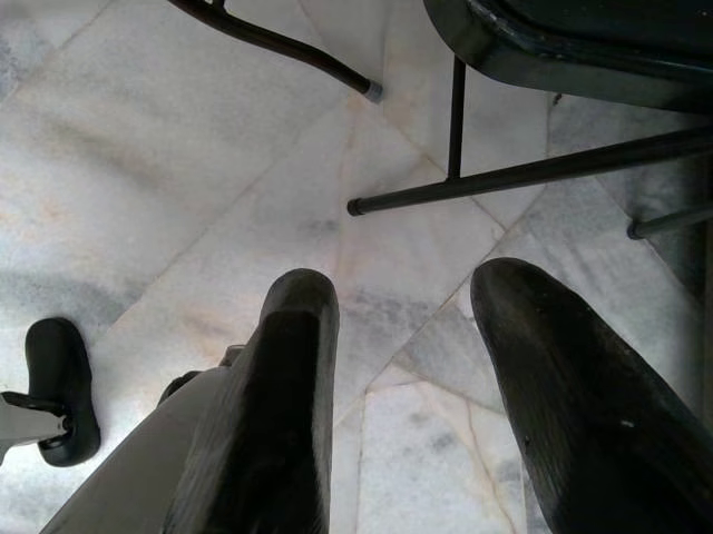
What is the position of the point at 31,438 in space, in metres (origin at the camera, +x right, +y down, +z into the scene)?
(-0.392, 0.211, 0.544)

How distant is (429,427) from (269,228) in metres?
0.379

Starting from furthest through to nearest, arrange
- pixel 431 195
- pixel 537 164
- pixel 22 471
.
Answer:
pixel 22 471 → pixel 431 195 → pixel 537 164

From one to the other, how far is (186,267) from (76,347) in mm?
184

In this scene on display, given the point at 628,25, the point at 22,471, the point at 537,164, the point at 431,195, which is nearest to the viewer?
the point at 628,25

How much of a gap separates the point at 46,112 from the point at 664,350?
989mm

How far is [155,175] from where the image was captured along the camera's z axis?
634 millimetres

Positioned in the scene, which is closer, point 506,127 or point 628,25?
point 628,25

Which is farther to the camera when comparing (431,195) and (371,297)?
(371,297)

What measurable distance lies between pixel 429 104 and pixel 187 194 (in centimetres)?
37.6

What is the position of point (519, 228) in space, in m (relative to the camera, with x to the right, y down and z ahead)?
(0.252, -0.055, 0.683)

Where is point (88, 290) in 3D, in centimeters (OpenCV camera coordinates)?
(-37.3, 3.7, 62.7)

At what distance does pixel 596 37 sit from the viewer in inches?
9.73

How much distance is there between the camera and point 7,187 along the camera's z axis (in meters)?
0.620

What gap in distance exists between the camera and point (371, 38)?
0.657 meters

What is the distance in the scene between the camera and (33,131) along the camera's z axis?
0.624 meters

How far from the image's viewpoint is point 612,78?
258mm

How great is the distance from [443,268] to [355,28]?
14.88 inches

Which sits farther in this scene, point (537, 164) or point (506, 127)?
point (506, 127)

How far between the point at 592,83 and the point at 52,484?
2.564ft

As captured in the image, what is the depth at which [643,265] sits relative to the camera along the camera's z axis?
27.61 inches

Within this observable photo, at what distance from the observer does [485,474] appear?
2.209 feet

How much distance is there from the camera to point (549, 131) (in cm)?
68.6
